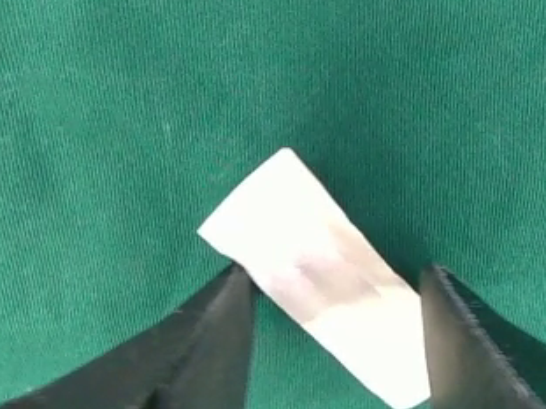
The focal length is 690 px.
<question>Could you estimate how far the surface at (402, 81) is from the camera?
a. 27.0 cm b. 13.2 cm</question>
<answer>b.</answer>
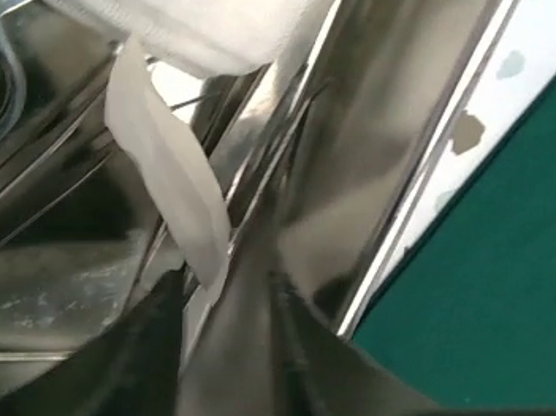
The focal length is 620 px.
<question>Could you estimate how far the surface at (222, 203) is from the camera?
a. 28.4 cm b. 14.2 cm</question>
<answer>b.</answer>
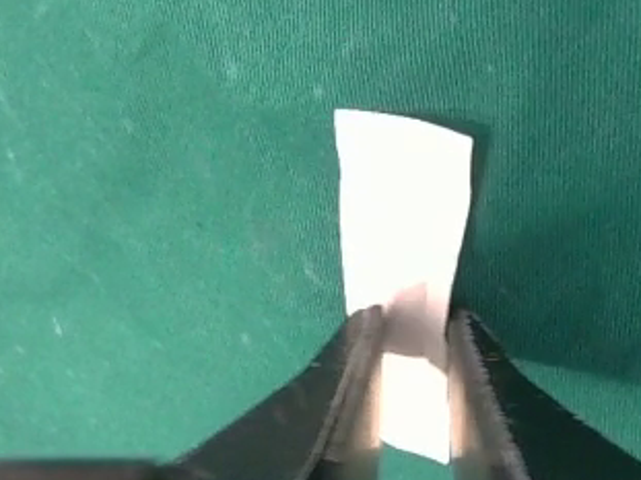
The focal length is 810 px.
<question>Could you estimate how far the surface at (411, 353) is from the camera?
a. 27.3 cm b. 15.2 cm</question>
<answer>b.</answer>
